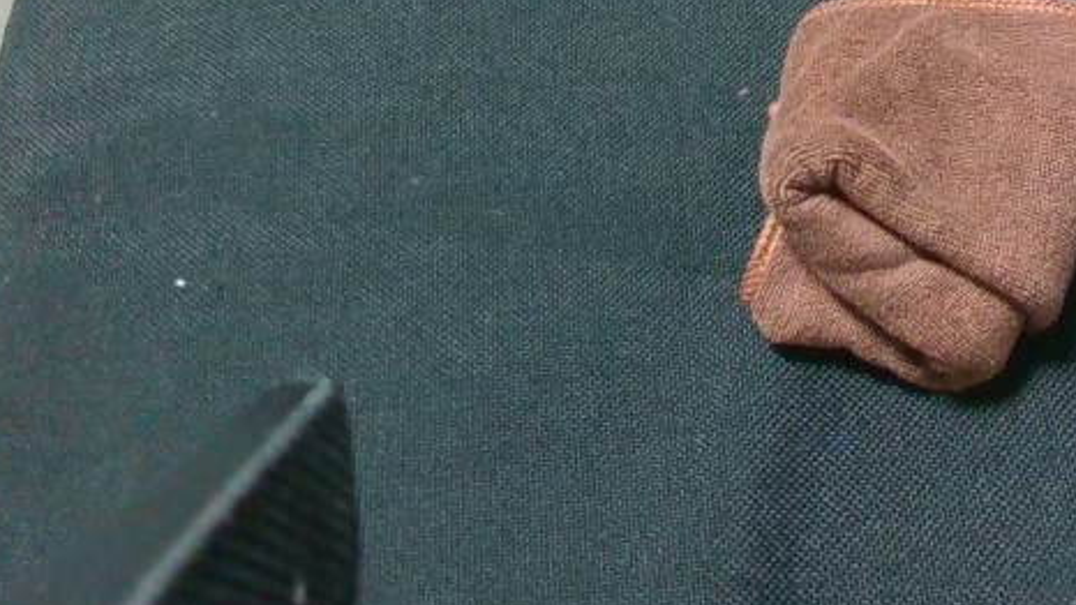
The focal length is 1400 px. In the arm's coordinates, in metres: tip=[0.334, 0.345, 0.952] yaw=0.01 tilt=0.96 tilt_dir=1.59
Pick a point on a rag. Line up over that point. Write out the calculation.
Rag: at (945, 176)
Where the gripper would land: below the picture
Offset right in the picture ≈ 0.049 m
Offset up in the picture ≈ 0.140 m
Picture right, in the arm's axes = (cos(yaw), sin(yaw)) = (cos(0.01), sin(0.01)) = (1.000, 0.010)
Picture up, in the arm's axes = (-sin(yaw), cos(yaw)) = (-0.010, 1.000)
Move = offset right * picture right + offset up * picture up = 0.049 * (1.000, 0.010) + 0.140 * (-0.010, 1.000) = (0.048, 0.140) m
New position = tip + move = (0.334, 0.345) + (0.048, 0.140) = (0.382, 0.485) m
Length of the move = sqrt(0.048^2 + 0.140^2) = 0.148 m
Lined up before moving (within 0.02 m)? 0.148 >= 0.02, so no
